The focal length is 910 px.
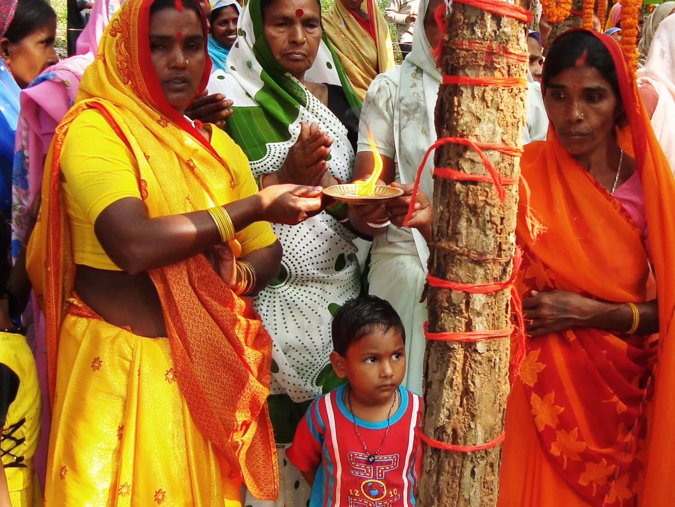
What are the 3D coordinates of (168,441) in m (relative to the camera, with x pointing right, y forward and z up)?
(-0.45, 2.55, -0.50)

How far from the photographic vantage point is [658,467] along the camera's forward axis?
2658 mm

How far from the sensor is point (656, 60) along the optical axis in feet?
11.3

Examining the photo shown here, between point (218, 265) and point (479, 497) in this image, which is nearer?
point (479, 497)

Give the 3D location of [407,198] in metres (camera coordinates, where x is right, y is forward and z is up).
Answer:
(0.18, 2.37, 0.14)

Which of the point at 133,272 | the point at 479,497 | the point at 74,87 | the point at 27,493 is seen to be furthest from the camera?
the point at 74,87

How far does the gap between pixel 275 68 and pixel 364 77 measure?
58.6 inches

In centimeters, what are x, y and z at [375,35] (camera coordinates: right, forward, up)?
(20, 493, 119)

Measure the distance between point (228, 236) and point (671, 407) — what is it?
138 centimetres

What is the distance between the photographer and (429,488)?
1.95 meters

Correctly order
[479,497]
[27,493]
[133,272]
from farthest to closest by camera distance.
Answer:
[27,493]
[133,272]
[479,497]

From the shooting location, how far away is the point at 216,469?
2651mm

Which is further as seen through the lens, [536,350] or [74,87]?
[74,87]

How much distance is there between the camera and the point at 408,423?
294 cm

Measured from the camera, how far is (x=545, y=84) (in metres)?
2.68

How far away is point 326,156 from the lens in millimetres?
2728

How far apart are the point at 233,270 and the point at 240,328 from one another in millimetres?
165

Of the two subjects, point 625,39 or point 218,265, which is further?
point 625,39

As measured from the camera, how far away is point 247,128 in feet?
10.7

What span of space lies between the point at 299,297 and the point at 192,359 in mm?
703

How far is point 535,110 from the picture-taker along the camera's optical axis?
3404 millimetres

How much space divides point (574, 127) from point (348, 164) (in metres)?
0.97

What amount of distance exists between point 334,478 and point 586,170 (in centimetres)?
125
